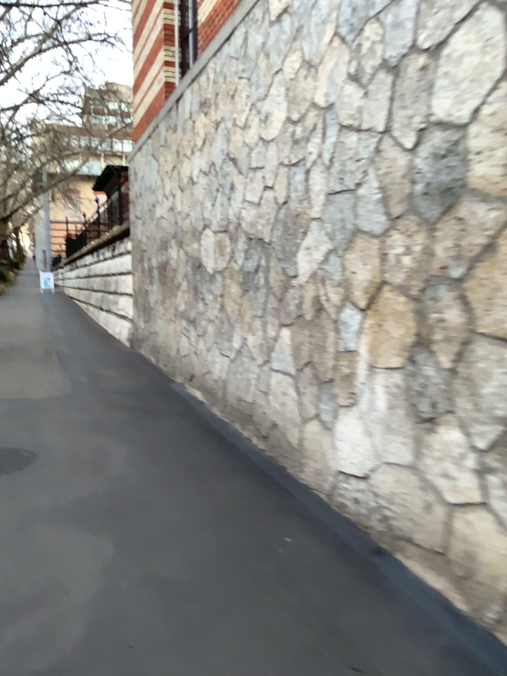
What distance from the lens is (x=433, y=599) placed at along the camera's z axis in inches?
100

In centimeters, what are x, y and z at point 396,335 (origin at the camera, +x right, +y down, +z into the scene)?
(75, 2, 291)

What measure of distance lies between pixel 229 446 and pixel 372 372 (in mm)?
2060

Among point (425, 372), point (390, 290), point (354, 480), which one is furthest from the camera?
point (354, 480)

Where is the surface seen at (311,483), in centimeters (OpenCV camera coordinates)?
(41, 107, 390)

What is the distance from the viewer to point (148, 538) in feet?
10.5

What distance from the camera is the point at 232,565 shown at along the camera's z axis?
2.89 m

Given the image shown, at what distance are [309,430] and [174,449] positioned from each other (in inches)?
55.0

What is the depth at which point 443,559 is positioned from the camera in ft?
8.49

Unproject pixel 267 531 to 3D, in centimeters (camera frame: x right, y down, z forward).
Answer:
(8, 117, 327)

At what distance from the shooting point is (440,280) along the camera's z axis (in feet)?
8.34

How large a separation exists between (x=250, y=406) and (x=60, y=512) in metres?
1.90

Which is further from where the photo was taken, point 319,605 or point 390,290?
point 390,290

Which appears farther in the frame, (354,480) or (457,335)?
(354,480)

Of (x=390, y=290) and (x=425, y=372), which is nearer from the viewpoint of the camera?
(x=425, y=372)

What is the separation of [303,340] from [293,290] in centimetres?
37

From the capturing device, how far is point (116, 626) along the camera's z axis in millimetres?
2422

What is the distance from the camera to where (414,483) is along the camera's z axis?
2.79 metres

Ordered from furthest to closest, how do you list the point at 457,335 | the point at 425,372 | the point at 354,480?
the point at 354,480 → the point at 425,372 → the point at 457,335

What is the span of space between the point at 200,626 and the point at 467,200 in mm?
2152

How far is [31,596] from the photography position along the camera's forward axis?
267 centimetres

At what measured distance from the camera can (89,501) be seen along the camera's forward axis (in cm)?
372

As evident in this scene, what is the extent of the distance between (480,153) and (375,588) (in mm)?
2021
